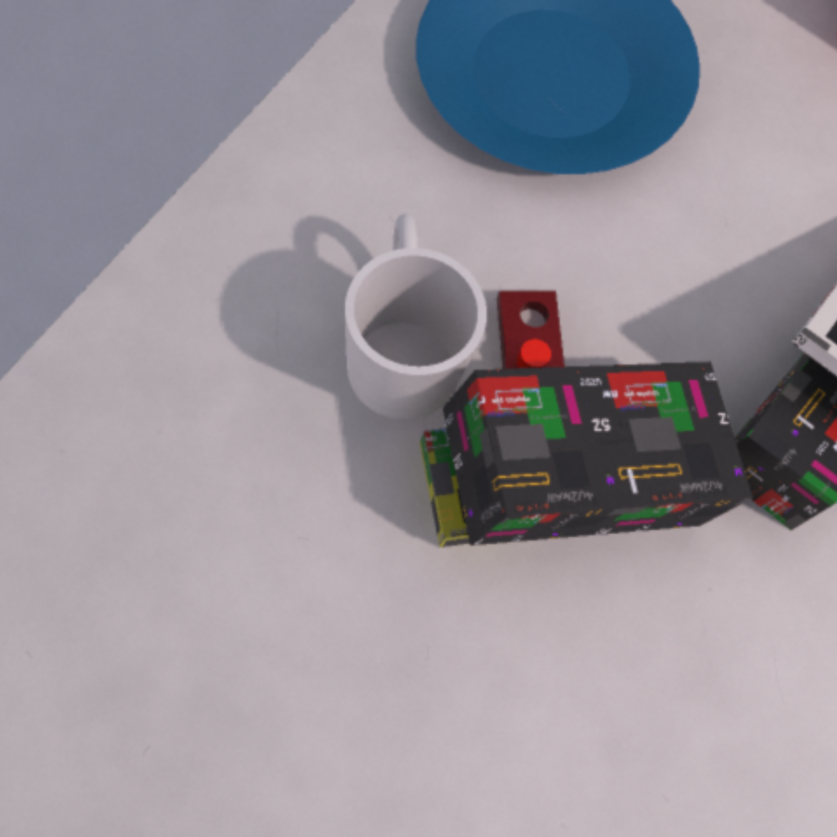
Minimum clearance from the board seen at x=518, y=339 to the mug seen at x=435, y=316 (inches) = 1.0
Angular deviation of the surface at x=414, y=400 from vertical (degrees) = 4
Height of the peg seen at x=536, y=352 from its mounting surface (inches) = 0.5
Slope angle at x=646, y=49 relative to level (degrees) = 25
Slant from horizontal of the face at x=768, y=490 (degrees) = 90
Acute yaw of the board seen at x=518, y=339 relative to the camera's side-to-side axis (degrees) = 87
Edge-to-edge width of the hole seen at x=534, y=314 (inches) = 0.7
